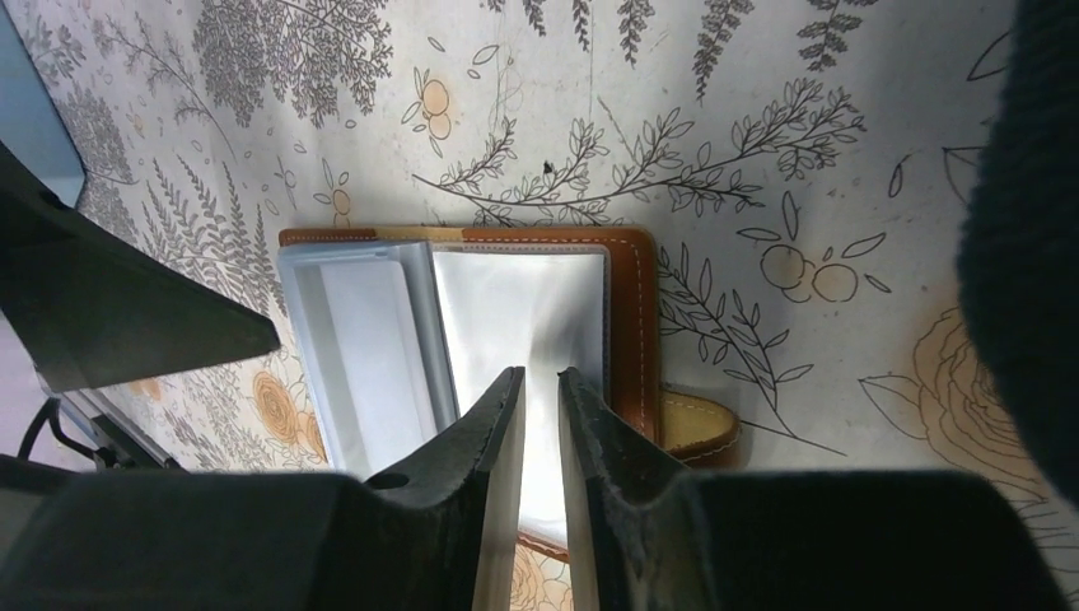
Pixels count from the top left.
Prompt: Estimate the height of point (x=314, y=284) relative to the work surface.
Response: 16 mm

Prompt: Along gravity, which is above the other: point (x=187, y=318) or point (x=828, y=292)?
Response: point (x=187, y=318)

